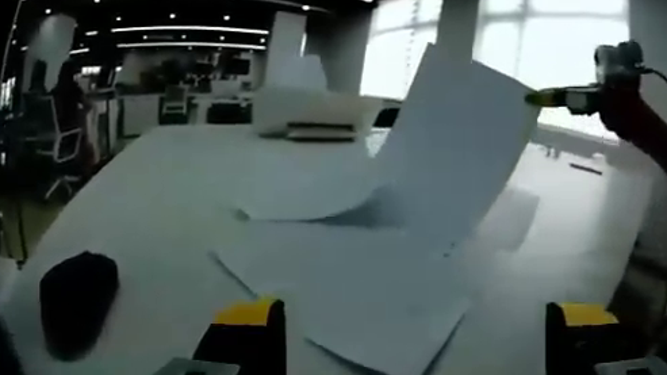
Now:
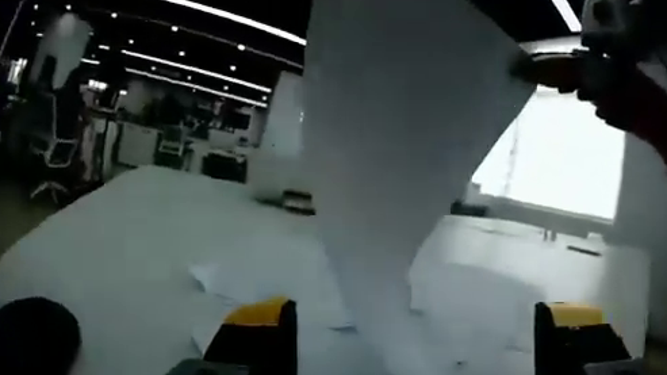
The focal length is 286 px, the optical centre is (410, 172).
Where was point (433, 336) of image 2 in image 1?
[429, 238]
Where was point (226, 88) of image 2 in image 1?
[222, 38]
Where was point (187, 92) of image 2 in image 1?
[183, 51]
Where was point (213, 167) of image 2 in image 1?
[218, 115]
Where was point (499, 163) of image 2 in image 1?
hidden
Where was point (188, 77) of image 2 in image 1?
[182, 37]
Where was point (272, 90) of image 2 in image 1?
[269, 31]
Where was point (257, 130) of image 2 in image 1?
[259, 72]
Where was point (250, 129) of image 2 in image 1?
[252, 72]
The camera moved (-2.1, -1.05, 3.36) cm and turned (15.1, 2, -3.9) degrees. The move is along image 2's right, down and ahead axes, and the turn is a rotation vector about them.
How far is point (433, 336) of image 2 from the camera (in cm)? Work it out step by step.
In image 1: (429, 238)
Lens distortion: too large to triangulate
Estimated depth ≈ 26.2 cm
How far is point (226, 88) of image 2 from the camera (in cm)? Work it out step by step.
In image 1: (222, 38)
Lens distortion: too large to triangulate
Estimated depth ≈ 473.1 cm
